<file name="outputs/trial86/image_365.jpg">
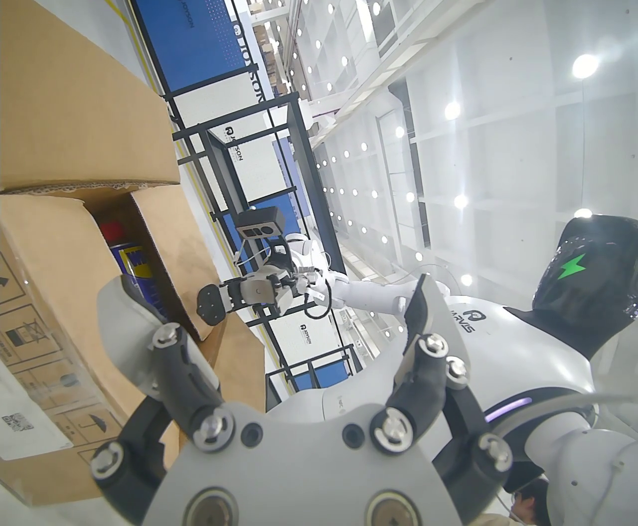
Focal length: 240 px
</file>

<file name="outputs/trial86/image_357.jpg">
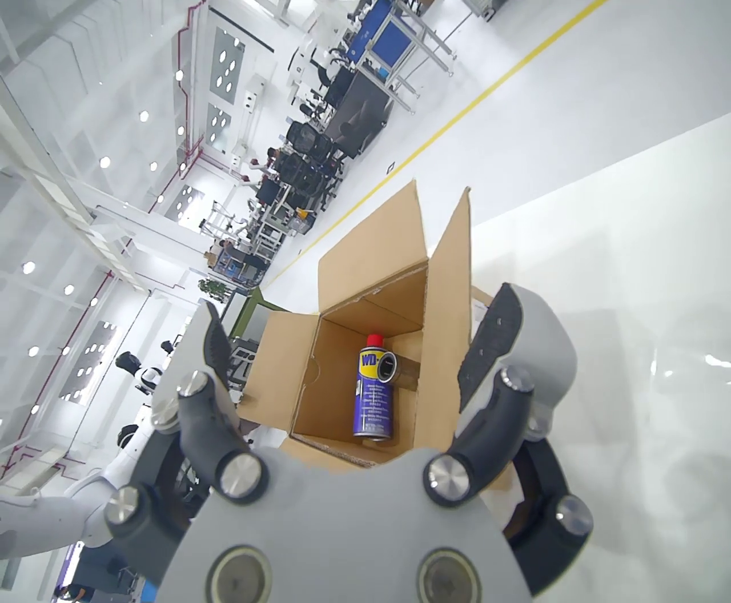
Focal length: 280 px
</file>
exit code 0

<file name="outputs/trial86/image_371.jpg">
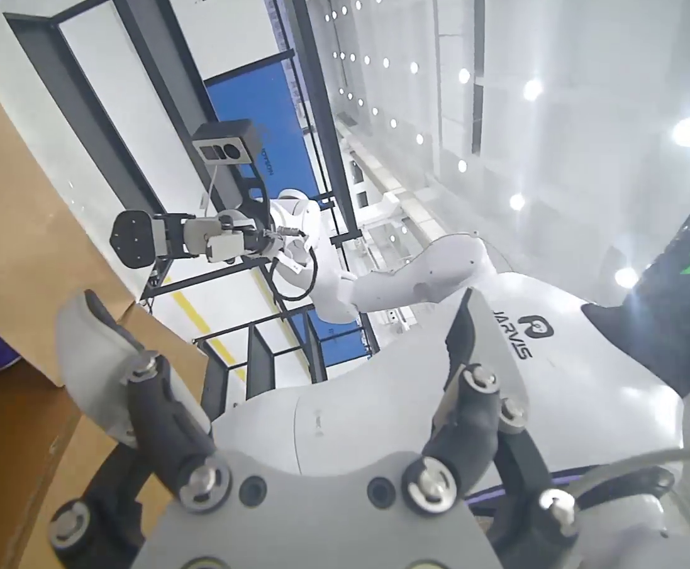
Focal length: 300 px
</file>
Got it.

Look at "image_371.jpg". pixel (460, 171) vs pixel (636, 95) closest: pixel (636, 95)
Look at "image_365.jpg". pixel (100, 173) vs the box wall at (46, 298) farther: pixel (100, 173)
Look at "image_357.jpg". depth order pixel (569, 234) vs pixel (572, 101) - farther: pixel (572, 101)
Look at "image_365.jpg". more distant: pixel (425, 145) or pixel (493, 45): pixel (425, 145)
